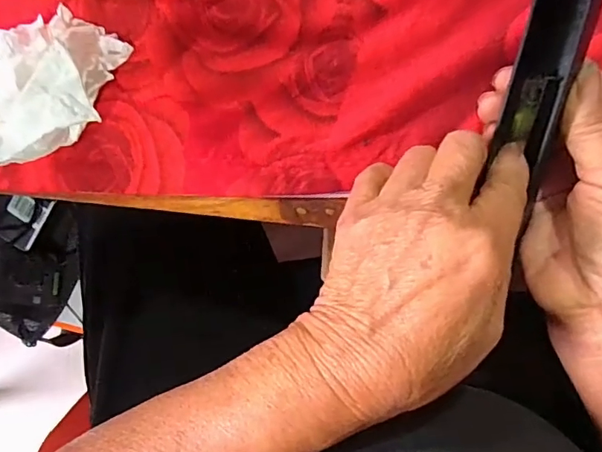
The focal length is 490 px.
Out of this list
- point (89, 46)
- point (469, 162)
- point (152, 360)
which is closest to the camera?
point (469, 162)

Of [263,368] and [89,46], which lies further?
[89,46]

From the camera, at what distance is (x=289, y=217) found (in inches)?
11.74

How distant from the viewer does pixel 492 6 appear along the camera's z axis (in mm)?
299

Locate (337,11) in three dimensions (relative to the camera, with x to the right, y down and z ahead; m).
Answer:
(0.018, -0.119, 0.296)

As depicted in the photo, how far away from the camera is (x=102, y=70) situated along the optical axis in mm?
271

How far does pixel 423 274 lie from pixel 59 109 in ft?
0.611

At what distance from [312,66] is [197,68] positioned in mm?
67

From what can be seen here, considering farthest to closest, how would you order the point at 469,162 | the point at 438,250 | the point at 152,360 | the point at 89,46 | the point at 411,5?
the point at 152,360
the point at 411,5
the point at 89,46
the point at 469,162
the point at 438,250

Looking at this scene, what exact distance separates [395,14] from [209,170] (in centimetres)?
13.6

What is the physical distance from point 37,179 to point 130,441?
0.167 metres

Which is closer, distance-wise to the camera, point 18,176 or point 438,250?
point 438,250

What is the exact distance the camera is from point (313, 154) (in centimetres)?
29.5

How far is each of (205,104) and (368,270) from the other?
144mm

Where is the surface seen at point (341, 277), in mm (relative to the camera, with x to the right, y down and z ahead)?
(18, 25, 229)

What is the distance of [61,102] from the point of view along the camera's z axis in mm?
234

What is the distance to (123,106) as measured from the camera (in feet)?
0.945

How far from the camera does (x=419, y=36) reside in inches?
11.80

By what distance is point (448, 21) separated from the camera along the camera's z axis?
299mm

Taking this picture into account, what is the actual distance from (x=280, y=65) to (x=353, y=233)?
4.65 inches

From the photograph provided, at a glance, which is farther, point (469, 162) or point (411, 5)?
point (411, 5)

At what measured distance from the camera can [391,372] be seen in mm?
202

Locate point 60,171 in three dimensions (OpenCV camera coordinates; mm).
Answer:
(-145, -33, 282)
